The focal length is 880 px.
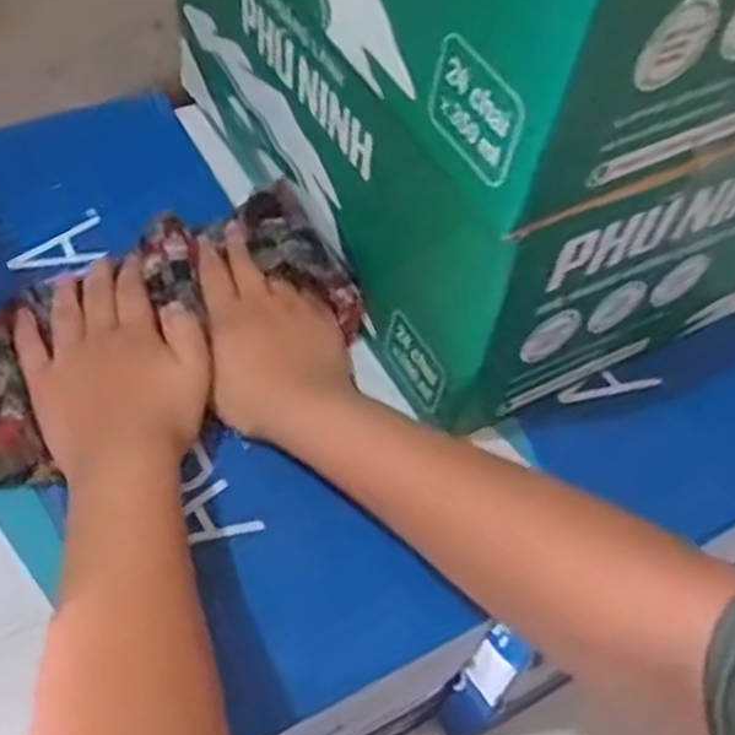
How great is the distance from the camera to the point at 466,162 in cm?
37.1

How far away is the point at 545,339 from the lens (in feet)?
1.547

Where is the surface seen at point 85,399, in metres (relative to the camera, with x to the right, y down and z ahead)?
(-0.150, 0.017, 0.460)

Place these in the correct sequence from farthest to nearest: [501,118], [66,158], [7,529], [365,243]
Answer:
[66,158] > [365,243] > [7,529] > [501,118]

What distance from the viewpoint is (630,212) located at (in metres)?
0.416

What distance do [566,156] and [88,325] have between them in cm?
30.0

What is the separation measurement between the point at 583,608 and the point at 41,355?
32.6cm

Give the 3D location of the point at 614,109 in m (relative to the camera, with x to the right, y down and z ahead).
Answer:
(0.093, -0.098, 0.336)

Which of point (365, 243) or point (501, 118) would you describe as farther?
point (365, 243)

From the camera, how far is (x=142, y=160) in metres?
0.618

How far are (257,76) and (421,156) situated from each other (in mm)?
193

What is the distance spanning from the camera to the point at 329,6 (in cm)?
42.9

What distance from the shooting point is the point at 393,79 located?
398 mm

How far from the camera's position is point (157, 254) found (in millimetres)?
544

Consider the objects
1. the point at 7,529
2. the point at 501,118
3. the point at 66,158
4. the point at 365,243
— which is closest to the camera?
the point at 501,118

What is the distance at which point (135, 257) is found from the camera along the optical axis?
21.58 inches

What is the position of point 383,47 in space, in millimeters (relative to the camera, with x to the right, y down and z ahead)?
(7, -144, 397)

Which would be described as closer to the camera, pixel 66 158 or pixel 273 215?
pixel 273 215

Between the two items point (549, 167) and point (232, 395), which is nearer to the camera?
point (549, 167)

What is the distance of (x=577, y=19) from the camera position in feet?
0.959

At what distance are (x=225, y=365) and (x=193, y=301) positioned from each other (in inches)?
2.51

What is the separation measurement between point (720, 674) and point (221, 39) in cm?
47.9

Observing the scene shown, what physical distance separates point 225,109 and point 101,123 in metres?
0.088
